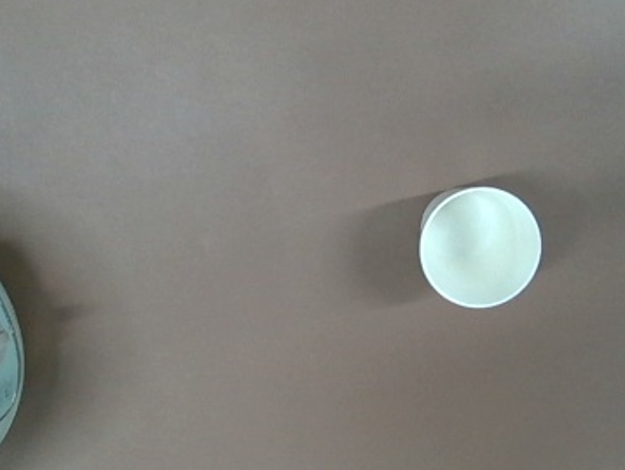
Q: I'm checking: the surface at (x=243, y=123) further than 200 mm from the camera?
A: Yes.
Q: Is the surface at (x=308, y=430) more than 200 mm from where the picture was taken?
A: Yes.
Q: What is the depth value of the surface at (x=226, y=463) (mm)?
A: Roughly 555 mm.
